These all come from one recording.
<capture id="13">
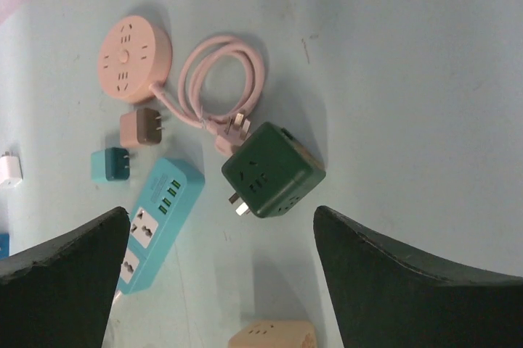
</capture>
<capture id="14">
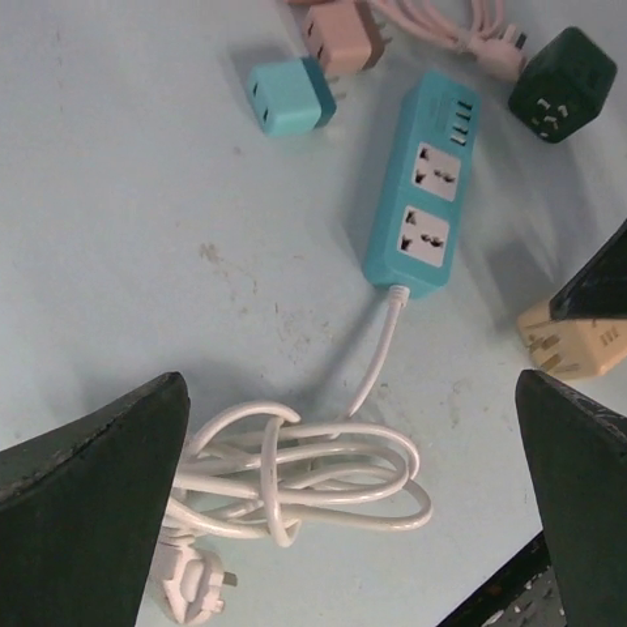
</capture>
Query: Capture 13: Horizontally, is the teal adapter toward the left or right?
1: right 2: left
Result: 2
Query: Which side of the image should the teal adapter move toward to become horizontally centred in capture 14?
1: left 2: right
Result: 1
